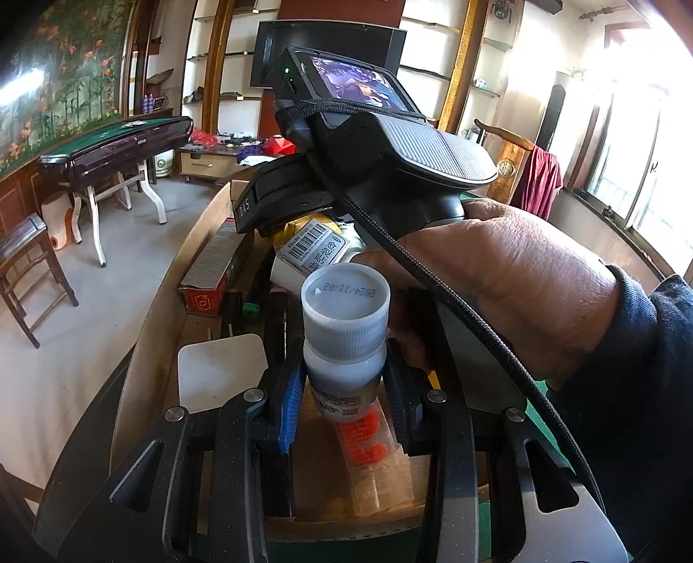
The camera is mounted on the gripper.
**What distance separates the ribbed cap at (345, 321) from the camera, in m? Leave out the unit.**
0.079

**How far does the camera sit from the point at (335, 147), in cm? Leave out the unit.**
8.3

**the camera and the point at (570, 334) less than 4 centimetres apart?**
No

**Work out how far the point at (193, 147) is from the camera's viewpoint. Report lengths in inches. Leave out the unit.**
53.4

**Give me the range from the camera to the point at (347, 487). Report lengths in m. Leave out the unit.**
0.109

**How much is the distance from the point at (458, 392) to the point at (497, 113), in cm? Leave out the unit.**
227.0

